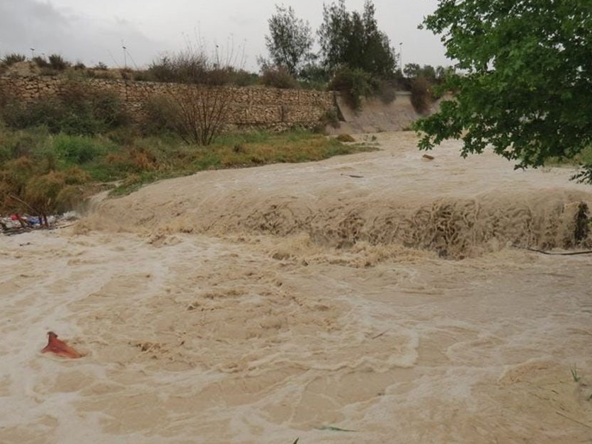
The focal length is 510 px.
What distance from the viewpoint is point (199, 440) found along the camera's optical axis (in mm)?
3085

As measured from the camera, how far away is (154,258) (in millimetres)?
7572

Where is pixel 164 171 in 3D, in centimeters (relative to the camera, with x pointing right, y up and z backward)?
(-327, 127, -1270)

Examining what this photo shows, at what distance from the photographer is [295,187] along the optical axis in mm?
9728

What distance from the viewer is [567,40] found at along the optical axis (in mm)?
2976

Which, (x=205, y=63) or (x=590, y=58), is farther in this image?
(x=205, y=63)

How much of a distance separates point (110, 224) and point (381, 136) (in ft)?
46.8

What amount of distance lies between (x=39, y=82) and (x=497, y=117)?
59.2 feet

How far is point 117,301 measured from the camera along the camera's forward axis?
5.74m

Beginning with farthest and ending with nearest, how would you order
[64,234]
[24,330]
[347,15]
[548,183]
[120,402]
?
[347,15]
[64,234]
[548,183]
[24,330]
[120,402]

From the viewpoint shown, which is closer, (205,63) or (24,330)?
(24,330)

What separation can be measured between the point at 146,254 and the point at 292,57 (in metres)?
25.5

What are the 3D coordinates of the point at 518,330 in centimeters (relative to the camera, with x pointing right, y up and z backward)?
(198, -96, -449)

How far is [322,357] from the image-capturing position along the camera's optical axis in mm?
4142

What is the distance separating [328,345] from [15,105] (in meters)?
16.3

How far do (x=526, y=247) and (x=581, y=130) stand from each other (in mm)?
3668

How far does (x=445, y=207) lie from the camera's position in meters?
7.47

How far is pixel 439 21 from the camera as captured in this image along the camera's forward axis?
152 inches

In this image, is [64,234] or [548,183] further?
[64,234]

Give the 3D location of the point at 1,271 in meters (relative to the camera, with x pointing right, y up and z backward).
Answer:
(-4.02, -0.67, -6.99)

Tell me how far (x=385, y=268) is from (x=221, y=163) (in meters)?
7.60

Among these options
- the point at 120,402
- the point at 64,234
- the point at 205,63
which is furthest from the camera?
the point at 205,63

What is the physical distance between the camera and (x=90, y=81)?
18.6 m
